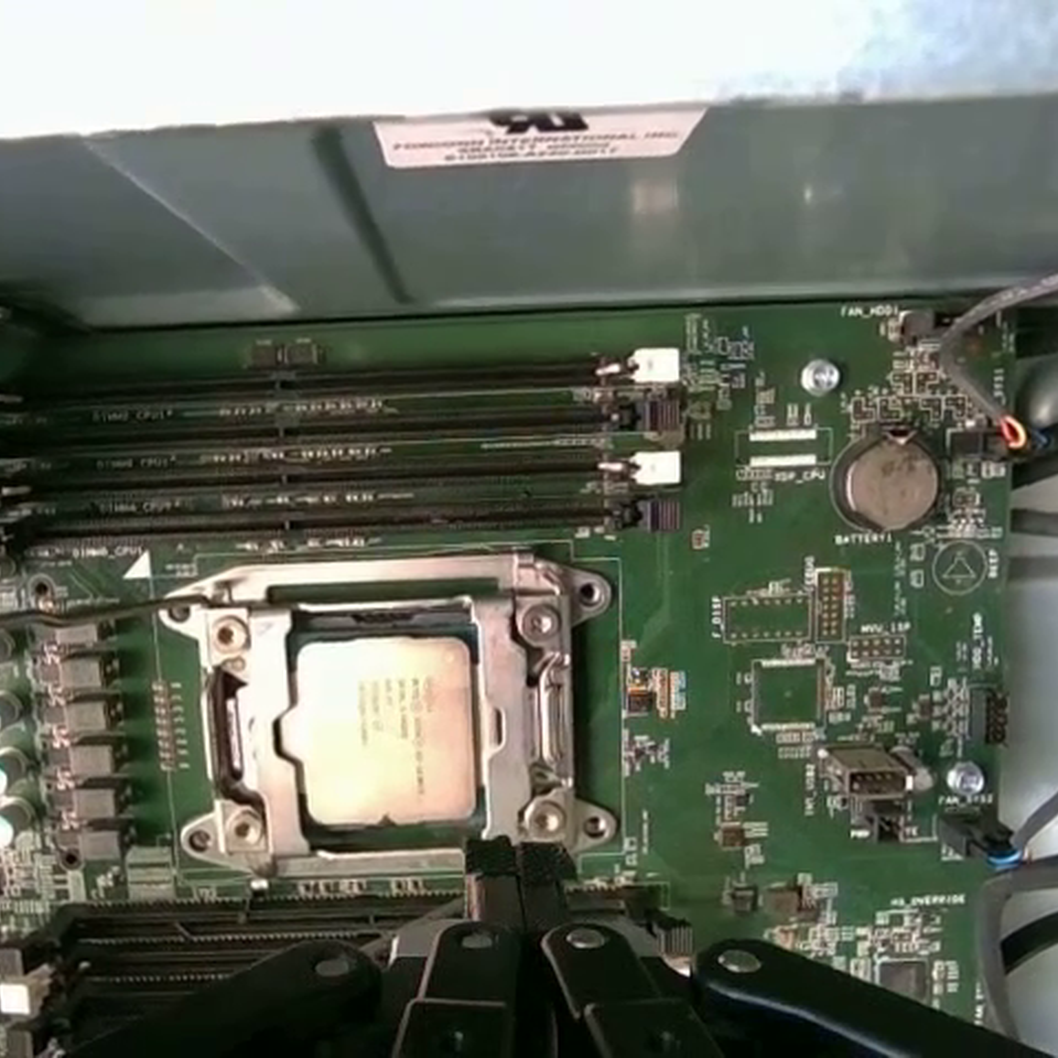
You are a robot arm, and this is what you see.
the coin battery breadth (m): 0.024
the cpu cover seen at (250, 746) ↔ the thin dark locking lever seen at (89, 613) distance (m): 0.047
